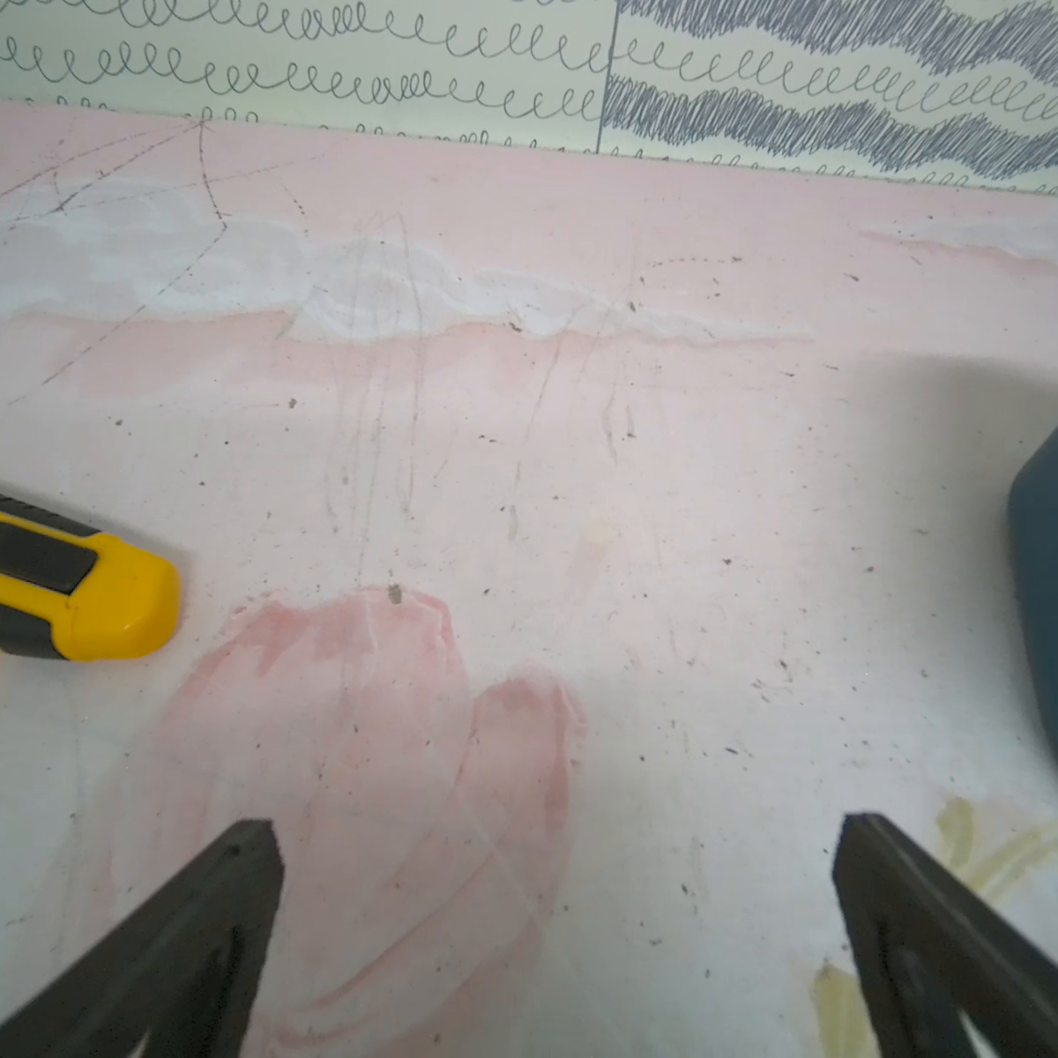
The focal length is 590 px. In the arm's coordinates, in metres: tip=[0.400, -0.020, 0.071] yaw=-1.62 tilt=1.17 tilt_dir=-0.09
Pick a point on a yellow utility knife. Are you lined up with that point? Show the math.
Yellow utility knife: pixel (7, 578)
Where the gripper would land if it went straight down: (542, 914)
Error right in the image: about -0.137 m
Error up in the image: about 0.063 m
Image right, in the arm's axes = (cos(yaw), sin(yaw)) = (cos(-1.62), sin(-1.62)) = (-0.049, -0.999)
Image up, in the arm's axes = (-sin(yaw), cos(yaw)) = (0.999, -0.049)
Move = error right * image right + error up * image up = -0.137 * (-0.049, -0.999) + 0.063 * (0.999, -0.049) = (0.070, 0.134) m
Target = tip + move = (0.400, -0.020) + (0.070, 0.134) = (0.470, 0.114) m
Length of the move = sqrt(0.070^2 + 0.134^2) = 0.151 m
Lined up (within 0.02 m)? 0.151 >= 0.02, so no
